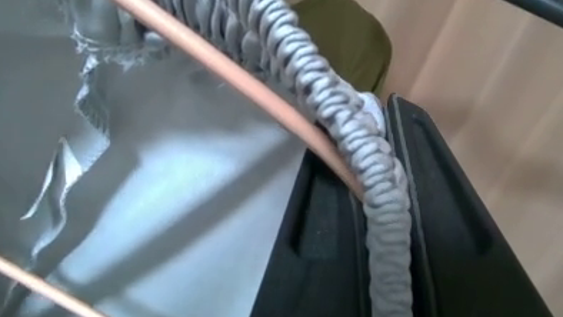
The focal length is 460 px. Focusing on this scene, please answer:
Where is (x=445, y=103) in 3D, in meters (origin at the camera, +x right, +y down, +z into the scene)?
(0.225, -0.075, 0.620)

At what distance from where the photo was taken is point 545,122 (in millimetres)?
579

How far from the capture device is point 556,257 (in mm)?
676

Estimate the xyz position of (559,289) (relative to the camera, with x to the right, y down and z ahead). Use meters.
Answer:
(0.440, 0.208, 0.703)

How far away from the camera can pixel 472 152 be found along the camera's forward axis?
0.641 m

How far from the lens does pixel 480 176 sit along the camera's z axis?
654 millimetres

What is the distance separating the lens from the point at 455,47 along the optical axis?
1.889 feet

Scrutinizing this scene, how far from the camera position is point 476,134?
0.626 meters

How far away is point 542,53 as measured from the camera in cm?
53.8

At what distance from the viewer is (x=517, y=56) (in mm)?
552

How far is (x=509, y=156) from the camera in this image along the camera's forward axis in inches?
24.52
